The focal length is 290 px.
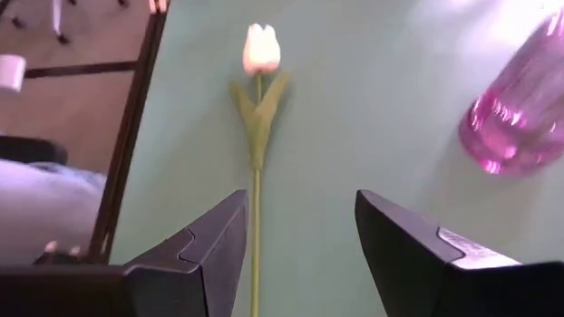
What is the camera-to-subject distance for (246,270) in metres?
0.20

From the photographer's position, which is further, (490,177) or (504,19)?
(504,19)

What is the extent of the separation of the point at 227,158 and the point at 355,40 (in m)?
0.17

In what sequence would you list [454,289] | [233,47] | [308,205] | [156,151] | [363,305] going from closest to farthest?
[454,289], [363,305], [308,205], [156,151], [233,47]

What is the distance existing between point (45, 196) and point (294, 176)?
20.1 cm

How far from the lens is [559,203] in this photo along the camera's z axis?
20.1 centimetres

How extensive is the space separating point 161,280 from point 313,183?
0.19 metres

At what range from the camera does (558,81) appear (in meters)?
0.15

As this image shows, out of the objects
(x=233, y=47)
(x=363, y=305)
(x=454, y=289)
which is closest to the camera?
(x=454, y=289)

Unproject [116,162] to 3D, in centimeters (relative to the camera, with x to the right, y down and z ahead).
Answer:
(-14.1, 0.3, 25.0)

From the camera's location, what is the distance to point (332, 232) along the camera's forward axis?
20.8 cm

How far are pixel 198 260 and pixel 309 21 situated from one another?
29.9 centimetres

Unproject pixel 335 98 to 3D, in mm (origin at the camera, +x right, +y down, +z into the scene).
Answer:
(47, -53, 258)

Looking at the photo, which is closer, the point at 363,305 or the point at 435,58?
the point at 363,305

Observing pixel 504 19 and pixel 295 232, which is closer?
pixel 295 232

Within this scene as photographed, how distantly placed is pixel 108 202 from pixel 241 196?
184 mm

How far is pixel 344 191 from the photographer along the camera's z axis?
0.722 ft

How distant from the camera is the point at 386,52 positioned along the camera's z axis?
0.28 m

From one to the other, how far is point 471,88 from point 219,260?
0.27m

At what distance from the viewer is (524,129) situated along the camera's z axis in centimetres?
18.3

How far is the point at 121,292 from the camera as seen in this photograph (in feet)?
0.11

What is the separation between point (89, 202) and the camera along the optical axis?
0.23m

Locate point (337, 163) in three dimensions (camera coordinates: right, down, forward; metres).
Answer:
(0.044, 0.004, 0.230)
